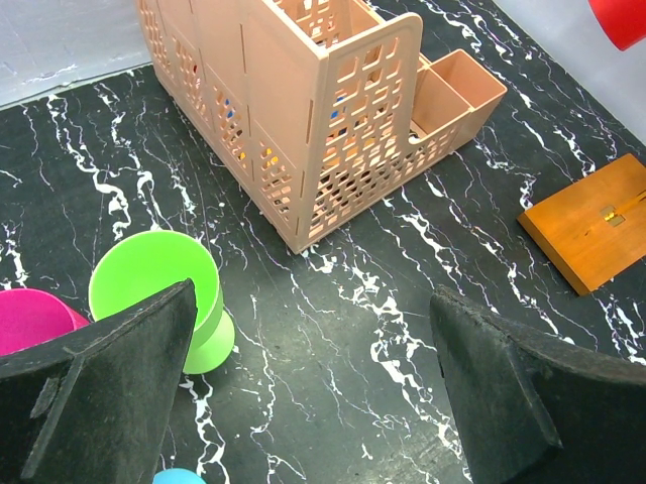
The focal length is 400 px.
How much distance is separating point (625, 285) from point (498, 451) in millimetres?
518

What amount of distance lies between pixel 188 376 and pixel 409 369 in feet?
0.742

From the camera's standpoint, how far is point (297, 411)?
387mm

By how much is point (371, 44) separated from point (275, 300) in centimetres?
27.8

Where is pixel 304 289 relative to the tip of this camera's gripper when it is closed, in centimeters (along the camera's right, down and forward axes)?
(-1.1, 3.1, 29.1)

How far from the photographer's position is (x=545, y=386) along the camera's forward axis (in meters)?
0.073

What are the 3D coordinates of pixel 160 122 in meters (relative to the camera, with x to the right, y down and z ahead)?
(-0.202, -0.160, 0.515)

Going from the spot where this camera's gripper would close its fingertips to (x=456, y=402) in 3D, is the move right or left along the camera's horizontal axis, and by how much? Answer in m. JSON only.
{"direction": "right", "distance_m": 0.045}

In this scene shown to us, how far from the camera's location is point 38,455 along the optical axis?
67 millimetres

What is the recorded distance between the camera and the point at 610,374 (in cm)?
6.4

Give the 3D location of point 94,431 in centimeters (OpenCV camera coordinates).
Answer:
(-4.6, 3.9, 8.2)

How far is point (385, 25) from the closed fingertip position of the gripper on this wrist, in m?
0.171

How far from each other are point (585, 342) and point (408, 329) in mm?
209

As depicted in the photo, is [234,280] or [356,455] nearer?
[356,455]

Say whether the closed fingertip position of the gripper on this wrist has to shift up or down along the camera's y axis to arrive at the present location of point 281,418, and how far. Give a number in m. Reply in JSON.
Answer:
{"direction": "down", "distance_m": 0.151}

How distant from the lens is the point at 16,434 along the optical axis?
2.41 inches

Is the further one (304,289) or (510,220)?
(510,220)

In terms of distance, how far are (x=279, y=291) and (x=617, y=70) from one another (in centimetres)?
62.8

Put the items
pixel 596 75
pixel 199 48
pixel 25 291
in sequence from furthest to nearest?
pixel 596 75
pixel 199 48
pixel 25 291

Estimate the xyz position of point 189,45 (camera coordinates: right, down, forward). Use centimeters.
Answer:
(-11.8, -18.6, 36.7)

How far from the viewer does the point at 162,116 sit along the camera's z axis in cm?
51.9

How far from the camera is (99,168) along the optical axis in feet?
1.566

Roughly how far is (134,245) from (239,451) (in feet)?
0.729

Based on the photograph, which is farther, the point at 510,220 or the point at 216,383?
the point at 510,220

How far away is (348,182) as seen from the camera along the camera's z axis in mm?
388

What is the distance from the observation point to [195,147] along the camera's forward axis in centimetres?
50.3

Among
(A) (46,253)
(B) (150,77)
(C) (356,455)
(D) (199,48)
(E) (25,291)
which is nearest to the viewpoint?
(E) (25,291)
